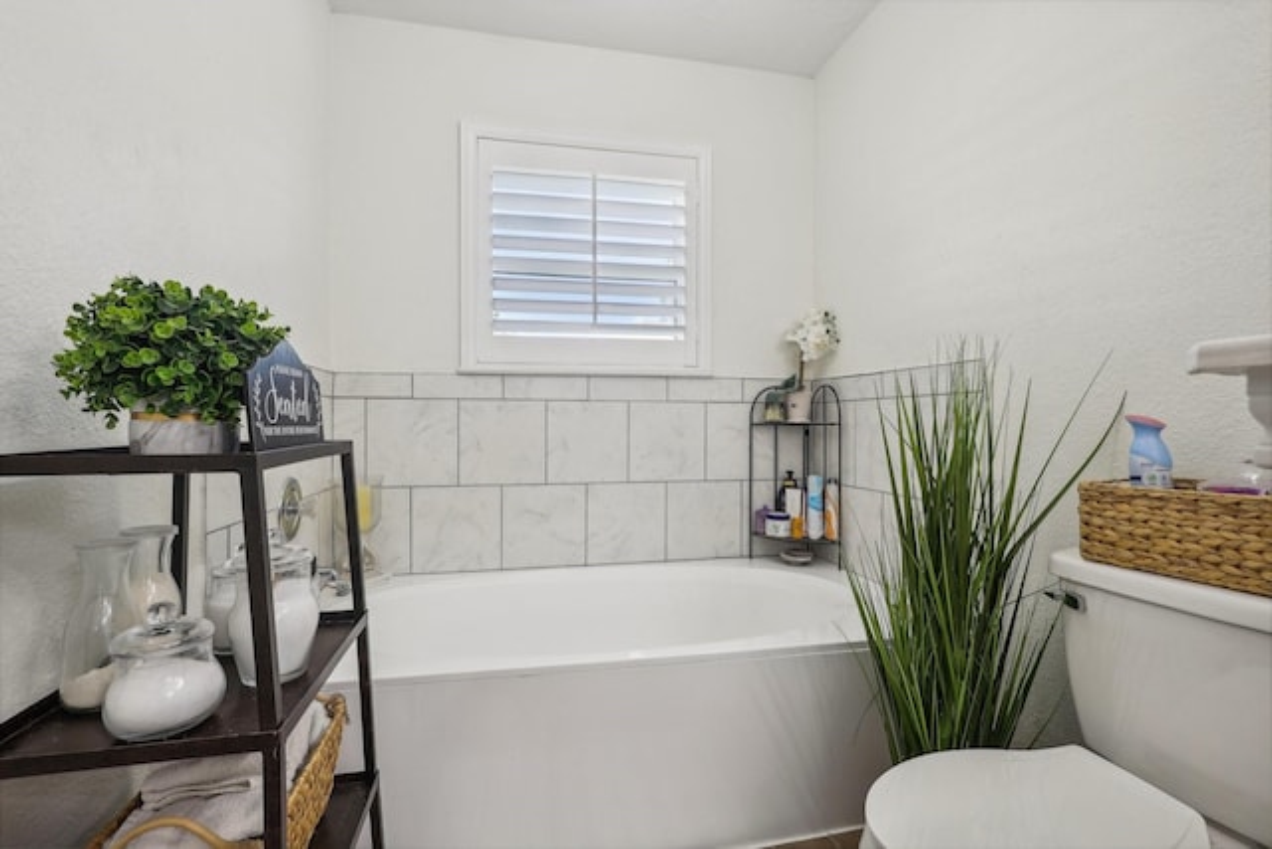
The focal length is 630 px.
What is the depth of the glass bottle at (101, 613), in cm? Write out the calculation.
Opposite edges: (113, 536), (86, 711)
True span ≈ 20.2 cm
Span in the image = √((113 − 86)² + (711 − 536)²) = 177 px
Distance = focal length × true span / span in the image = 630 × 20.2 / 177 = 71.9 cm
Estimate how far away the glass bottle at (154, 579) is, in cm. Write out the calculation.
Opposite edges: (129, 527), (142, 621)
True span ≈ 11.9 cm
Span in the image = √((142 − 129)² + (621 − 527)²) = 95 px
Distance = focal length × true span / span in the image = 630 × 11.9 / 95 = 78.9 cm
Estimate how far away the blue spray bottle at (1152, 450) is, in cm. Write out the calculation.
Opposite edges: (1147, 416), (1150, 484)
True span ≈ 12.2 cm
Span in the image = √((1150 − 1147)² + (484 − 416)²) = 68 px
Distance = focal length × true span / span in the image = 630 × 12.2 / 68 = 113.0 cm
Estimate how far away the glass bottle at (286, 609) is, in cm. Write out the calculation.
Opposite edges: (285, 550), (284, 683)
True span ≈ 17.5 cm
Span in the image = √((285 − 284)² + (683 − 550)²) = 133 px
Distance = focal length × true span / span in the image = 630 × 17.5 / 133 = 82.9 cm
